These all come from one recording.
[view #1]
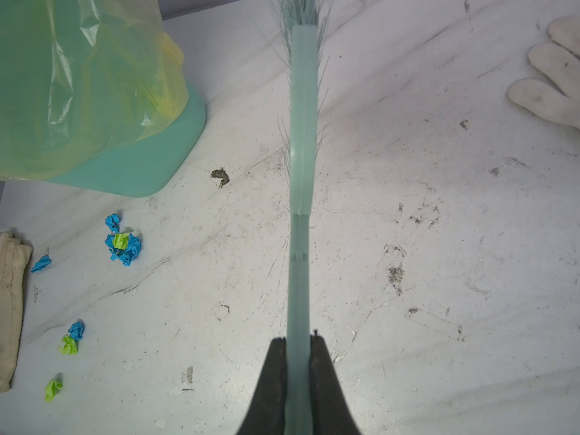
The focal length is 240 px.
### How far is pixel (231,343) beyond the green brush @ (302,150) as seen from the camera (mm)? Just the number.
217

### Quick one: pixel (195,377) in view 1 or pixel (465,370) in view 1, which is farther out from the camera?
pixel (195,377) in view 1

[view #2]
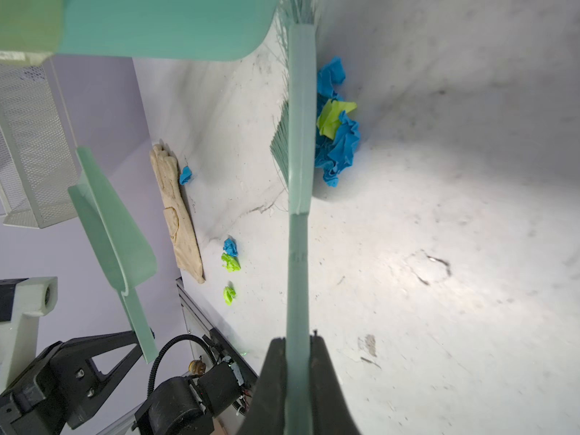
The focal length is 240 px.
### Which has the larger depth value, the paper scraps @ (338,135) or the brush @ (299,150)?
paper scraps

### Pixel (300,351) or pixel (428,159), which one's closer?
pixel (300,351)

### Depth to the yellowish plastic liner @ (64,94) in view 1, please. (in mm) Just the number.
199

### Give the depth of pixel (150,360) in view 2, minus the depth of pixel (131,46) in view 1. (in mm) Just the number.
50

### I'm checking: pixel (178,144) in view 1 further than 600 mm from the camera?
no

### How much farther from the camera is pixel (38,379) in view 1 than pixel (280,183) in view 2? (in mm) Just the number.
176

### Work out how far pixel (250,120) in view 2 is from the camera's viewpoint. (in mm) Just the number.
235

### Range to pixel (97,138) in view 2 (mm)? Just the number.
504

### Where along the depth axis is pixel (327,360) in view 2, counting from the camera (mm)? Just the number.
80

